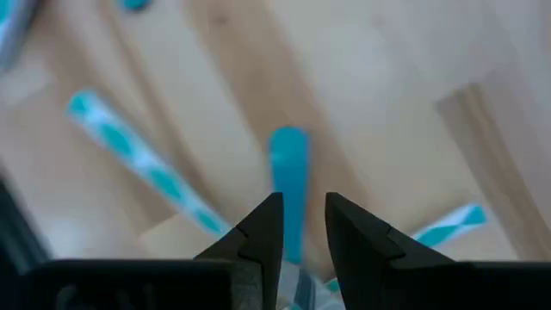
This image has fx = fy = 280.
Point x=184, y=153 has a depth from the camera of 15 centimeters.
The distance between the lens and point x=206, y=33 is 15 centimeters.
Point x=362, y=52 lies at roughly 14 centimeters from the camera.
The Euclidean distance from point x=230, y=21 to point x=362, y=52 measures 7 centimeters.
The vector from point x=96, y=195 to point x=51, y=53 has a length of 8 centimeters.
